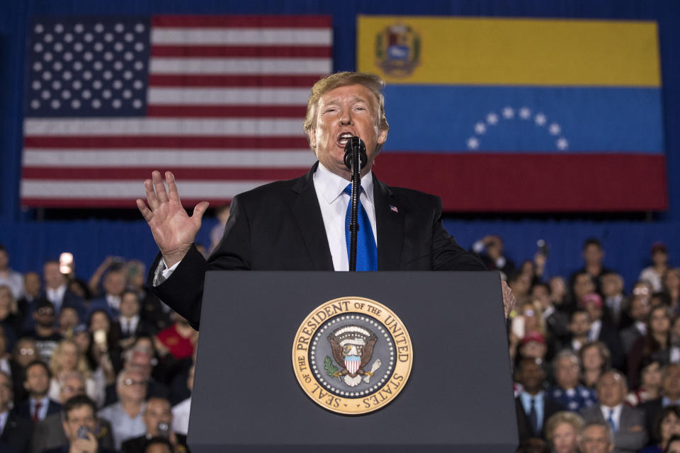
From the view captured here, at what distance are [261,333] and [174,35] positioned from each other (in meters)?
18.1

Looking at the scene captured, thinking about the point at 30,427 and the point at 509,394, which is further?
the point at 30,427

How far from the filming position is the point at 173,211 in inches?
134

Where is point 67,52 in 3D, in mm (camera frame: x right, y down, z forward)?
(-3195, -2040, 20516)

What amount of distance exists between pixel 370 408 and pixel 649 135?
18408mm

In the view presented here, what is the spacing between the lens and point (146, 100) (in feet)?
66.8

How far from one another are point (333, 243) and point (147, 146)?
54.4ft

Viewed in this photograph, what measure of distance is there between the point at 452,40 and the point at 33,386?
1076 centimetres

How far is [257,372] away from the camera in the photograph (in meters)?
2.68

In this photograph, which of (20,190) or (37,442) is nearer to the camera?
(37,442)

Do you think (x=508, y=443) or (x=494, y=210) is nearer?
(x=508, y=443)

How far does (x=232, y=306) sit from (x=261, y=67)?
58.0 feet

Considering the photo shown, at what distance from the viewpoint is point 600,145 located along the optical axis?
20594 millimetres

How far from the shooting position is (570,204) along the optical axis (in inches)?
809

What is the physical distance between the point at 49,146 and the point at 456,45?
16.2 feet

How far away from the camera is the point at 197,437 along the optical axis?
2602 mm

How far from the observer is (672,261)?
65.3 ft

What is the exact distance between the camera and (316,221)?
3.67 m

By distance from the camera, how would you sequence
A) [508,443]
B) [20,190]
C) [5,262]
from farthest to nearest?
[20,190] → [5,262] → [508,443]

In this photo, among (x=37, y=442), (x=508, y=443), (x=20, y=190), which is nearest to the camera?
(x=508, y=443)

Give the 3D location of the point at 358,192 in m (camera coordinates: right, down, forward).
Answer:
(0.03, -0.06, 3.35)

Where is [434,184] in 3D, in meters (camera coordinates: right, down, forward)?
(1.11, -0.49, 20.44)

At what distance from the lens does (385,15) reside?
21.3 m
